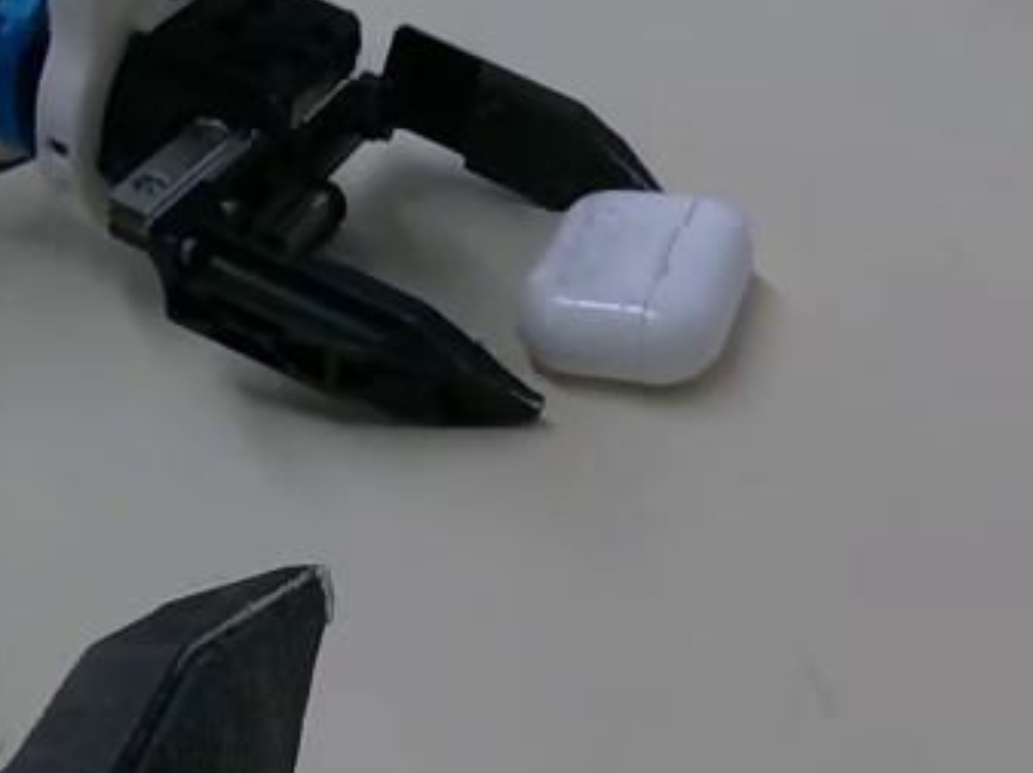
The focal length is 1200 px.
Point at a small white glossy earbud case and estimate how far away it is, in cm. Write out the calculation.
Location: (639, 280)
Edges: (532, 273), (739, 297)
Apparent span = sqrt((739 - 532)**2 + (297 - 273)**2) = 208 px
Real span ~ 4.5 cm
Depth = focal length * real span / apparent span = 1200 * 4.5 / 208 = 26.0 cm
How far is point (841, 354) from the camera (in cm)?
25.7
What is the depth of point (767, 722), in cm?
19.4
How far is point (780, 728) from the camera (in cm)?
19.3
